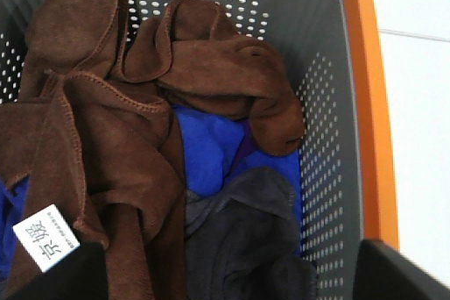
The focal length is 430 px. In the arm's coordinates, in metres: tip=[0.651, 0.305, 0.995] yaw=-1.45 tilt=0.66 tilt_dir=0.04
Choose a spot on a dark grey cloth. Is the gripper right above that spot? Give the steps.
Dark grey cloth: at (245, 291)
Where the gripper would land: (207, 283)
Error right in the image ≈ 0.027 m
Error up in the image ≈ -0.005 m
Image right, in the arm's axes = (cos(yaw), sin(yaw)) = (cos(-1.45), sin(-1.45)) = (0.121, -0.993)
Image up, in the arm's axes = (-sin(yaw), cos(yaw)) = (0.993, 0.121)
Move = error right × image right + error up × image up = 0.027 × (0.121, -0.993) + (-0.005) × (0.993, 0.121) = (-0.002, -0.027) m
Goal = tip + move = (0.651, 0.305) + (-0.002, -0.027) = (0.649, 0.278) m
Distance to move = √((-0.002)² + (-0.027)²) = 0.027 m
Lined up (within 0.02 m)? 0.027 ≥ 0.02, so no
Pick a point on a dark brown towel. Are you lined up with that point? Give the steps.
Dark brown towel: at (109, 125)
Where the gripper would land: (207, 283)
Error right in the image ≈ -0.067 m
Error up in the image ≈ 0.099 m
Image right, in the arm's axes = (cos(yaw), sin(yaw)) = (cos(-1.45), sin(-1.45)) = (0.121, -0.993)
Image up, in the arm's axes = (-sin(yaw), cos(yaw)) = (0.993, 0.121)
Move = error right × image right + error up × image up = -0.067 × (0.121, -0.993) + 0.099 × (0.993, 0.121) = (0.090, 0.079) m
Goal = tip + move = (0.651, 0.305) + (0.090, 0.079) = (0.741, 0.384) m
Distance to move = √(0.090² + 0.079²) = 0.120 m
Lined up (within 0.02 m)? 0.120 ≥ 0.02, so no
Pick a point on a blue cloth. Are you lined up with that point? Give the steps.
Blue cloth: at (205, 147)
Where the gripper would land: (207, 283)
Error right in the image ≈ -0.003 m
Error up in the image ≈ 0.102 m
Image right, in the arm's axes = (cos(yaw), sin(yaw)) = (cos(-1.45), sin(-1.45)) = (0.121, -0.993)
Image up, in the arm's axes = (-sin(yaw), cos(yaw)) = (0.993, 0.121)
Move = error right × image right + error up × image up = -0.003 × (0.121, -0.993) + 0.102 × (0.993, 0.121) = (0.101, 0.015) m
Goal = tip + move = (0.651, 0.305) + (0.101, 0.015) = (0.752, 0.320) m
Distance to move = √(0.101² + 0.015²) = 0.102 m
Lined up (within 0.02 m)? 0.102 ≥ 0.02, so no
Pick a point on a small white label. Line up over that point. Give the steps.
Small white label: at (46, 238)
Where the gripper would land: (207, 283)
Error right in the image ≈ -0.094 m
Error up in the image ≈ 0.023 m
Image right, in the arm's axes = (cos(yaw), sin(yaw)) = (cos(-1.45), sin(-1.45)) = (0.121, -0.993)
Image up, in the arm's axes = (-sin(yaw), cos(yaw)) = (0.993, 0.121)
Move = error right × image right + error up × image up = -0.094 × (0.121, -0.993) + 0.023 × (0.993, 0.121) = (0.011, 0.096) m
Goal = tip + move = (0.651, 0.305) + (0.011, 0.096) = (0.662, 0.401) m
Distance to move = √(0.011² + 0.096²) = 0.097 m
Already lined up (within 0.02 m)? 0.097 ≥ 0.02, so no
